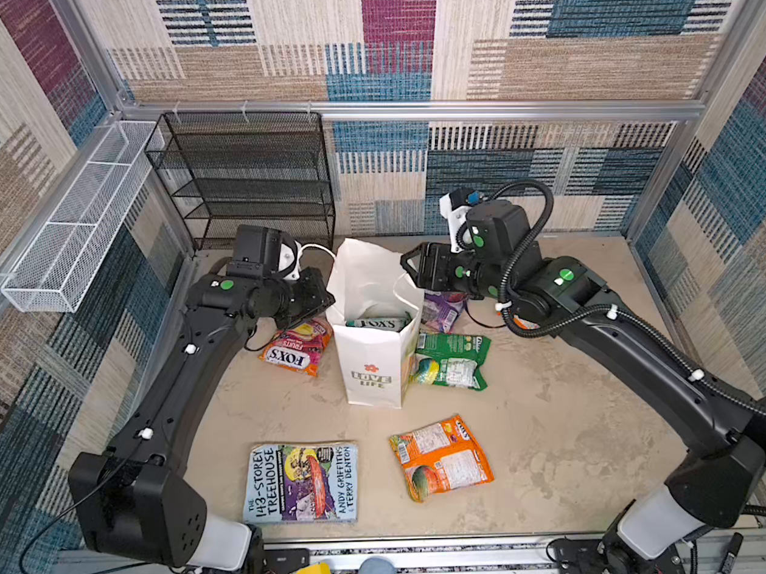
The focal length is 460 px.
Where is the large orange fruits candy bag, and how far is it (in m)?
(441, 456), 0.841 m
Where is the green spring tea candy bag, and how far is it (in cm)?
(447, 360), 97.2 cm
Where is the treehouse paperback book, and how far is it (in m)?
(286, 483), 0.813 m
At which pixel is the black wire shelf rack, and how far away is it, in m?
(225, 171), 1.105 m
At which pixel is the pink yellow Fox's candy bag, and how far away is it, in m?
(302, 346), 0.981 m
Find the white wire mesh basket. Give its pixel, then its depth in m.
(60, 269), 0.718 m
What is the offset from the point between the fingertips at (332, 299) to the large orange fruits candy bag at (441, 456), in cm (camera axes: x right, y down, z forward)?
19.4, 28.7, 3.5
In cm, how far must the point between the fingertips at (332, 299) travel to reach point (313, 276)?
10.9
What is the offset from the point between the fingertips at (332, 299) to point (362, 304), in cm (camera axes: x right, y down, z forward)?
3.9, 1.8, 21.3
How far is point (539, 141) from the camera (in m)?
1.077
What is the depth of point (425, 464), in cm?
82.9
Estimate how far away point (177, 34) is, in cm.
85.5
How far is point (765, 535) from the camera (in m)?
0.795
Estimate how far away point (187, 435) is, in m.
0.457
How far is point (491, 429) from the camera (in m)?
0.907
